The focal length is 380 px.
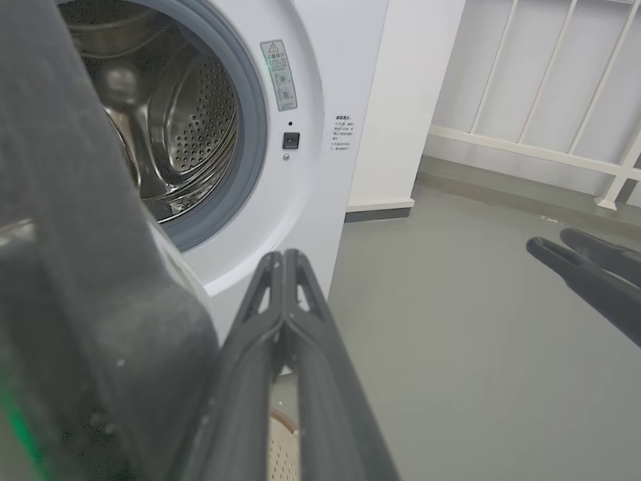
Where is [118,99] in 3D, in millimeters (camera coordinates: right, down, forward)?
(-397, -277, 720)

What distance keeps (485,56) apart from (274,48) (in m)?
1.48

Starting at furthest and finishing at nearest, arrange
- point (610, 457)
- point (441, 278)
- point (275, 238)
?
point (441, 278) → point (610, 457) → point (275, 238)

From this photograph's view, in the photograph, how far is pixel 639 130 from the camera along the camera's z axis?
1501 mm

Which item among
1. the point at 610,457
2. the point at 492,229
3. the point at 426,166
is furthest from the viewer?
the point at 426,166

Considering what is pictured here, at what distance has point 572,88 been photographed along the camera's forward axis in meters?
1.54

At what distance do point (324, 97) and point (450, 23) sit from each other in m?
0.90

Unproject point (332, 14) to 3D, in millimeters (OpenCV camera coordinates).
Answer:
(13, -252, 425)

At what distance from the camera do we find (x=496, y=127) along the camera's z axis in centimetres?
172.7

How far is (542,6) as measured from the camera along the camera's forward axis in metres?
1.45

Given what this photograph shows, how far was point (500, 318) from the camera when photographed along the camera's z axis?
1.02 m

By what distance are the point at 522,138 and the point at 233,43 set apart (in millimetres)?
1621

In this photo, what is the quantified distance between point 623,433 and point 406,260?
62.6 centimetres

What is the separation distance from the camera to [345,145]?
518 mm

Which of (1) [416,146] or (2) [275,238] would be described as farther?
(1) [416,146]

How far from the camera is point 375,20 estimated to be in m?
0.45

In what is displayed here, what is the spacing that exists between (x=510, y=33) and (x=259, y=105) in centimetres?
150.2

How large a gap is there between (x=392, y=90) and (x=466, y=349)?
2.518 feet

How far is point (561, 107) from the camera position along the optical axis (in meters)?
1.59

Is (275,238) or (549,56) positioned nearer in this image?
(275,238)

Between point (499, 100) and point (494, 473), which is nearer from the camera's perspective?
point (494, 473)

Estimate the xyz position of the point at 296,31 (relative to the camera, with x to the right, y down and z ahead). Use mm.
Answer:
(-28, -238, 433)

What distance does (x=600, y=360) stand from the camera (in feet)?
3.08
